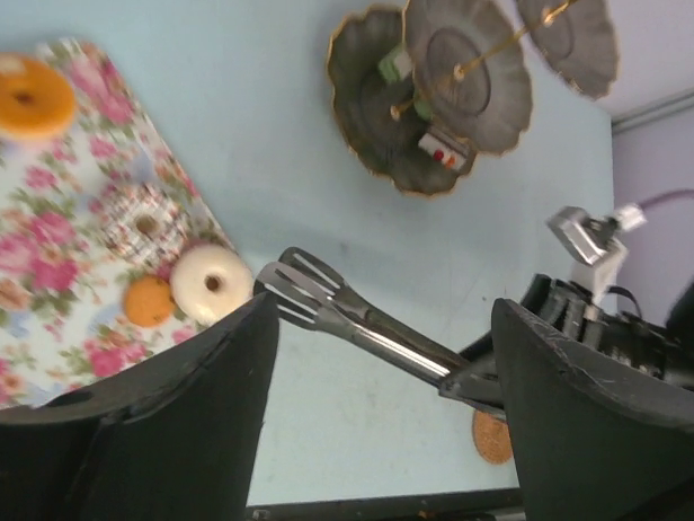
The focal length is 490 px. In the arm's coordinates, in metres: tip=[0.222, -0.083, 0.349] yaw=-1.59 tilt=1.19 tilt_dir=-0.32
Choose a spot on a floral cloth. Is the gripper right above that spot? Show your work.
Floral cloth: pixel (20, 281)
Going straight down, the gripper lands at: (156, 340)
Gap right in the image ~ -0.100 m
Gap up in the image ~ 0.043 m
Image right, in the arm's axes = (cos(yaw), sin(yaw)) = (cos(-1.59), sin(-1.59)) = (-0.019, -1.000)
Image up, in the arm's axes = (-sin(yaw), cos(yaw)) = (1.000, -0.019)
Move = gap right * image right + gap up * image up = -0.100 * (-0.019, -1.000) + 0.043 * (1.000, -0.019) = (0.045, 0.099) m
Goal = tip + move = (0.222, -0.083) + (0.045, 0.099) = (0.267, 0.016) m
Length of the move = sqrt(0.045**2 + 0.099**2) = 0.109 m
Lined up (within 0.02 m)? 0.109 >= 0.02, so no
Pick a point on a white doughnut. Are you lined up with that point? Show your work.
White doughnut: pixel (210, 281)
Going straight down, the gripper lands at: (156, 340)
Gap right in the image ~ 0.038 m
Gap up in the image ~ 0.053 m
Image right, in the arm's axes = (cos(yaw), sin(yaw)) = (cos(-1.59), sin(-1.59)) = (-0.019, -1.000)
Image up, in the arm's axes = (-sin(yaw), cos(yaw)) = (1.000, -0.019)
Move = gap right * image right + gap up * image up = 0.038 * (-0.019, -1.000) + 0.053 * (1.000, -0.019) = (0.052, -0.039) m
Goal = tip + move = (0.222, -0.083) + (0.052, -0.039) = (0.274, -0.122) m
Length of the move = sqrt(0.052**2 + (-0.039)**2) = 0.065 m
Lined up (within 0.02 m)? 0.065 >= 0.02, so no
